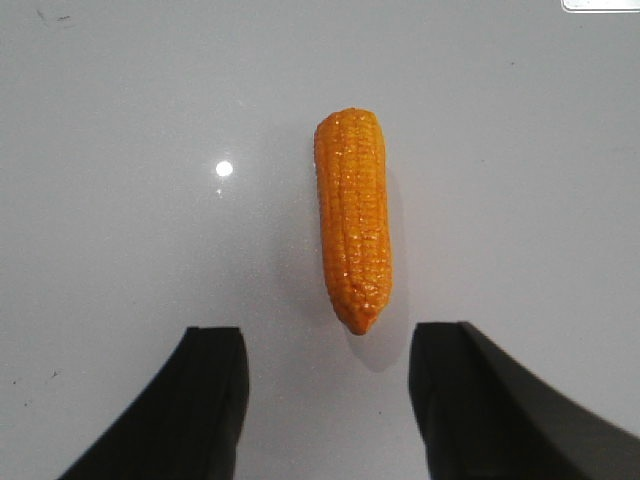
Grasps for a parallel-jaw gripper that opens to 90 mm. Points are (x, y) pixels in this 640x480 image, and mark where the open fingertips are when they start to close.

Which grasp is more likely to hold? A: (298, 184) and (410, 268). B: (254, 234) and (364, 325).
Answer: A

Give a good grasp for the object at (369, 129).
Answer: [[303, 227], [403, 223]]

